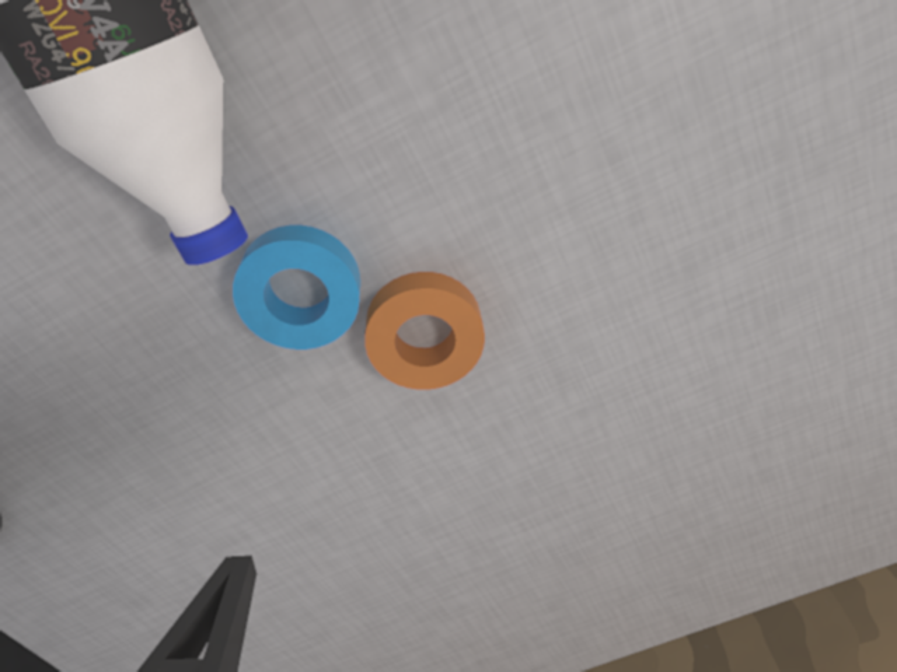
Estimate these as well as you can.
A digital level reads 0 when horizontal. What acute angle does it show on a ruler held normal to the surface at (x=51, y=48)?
approximately 83°
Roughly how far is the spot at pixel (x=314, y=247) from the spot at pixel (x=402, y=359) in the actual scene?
approximately 0.077 metres
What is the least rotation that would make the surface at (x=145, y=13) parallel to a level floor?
approximately 51°
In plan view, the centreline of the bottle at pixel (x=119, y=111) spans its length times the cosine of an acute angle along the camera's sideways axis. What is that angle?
approximately 73°
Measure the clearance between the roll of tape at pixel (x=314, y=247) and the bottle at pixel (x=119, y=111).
approximately 0.012 metres
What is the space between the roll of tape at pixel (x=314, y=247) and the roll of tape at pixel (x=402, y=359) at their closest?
approximately 0.007 metres
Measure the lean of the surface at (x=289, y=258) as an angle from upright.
approximately 90°
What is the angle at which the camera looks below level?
approximately 58°
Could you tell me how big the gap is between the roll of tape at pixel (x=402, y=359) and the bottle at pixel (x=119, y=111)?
approximately 0.073 metres
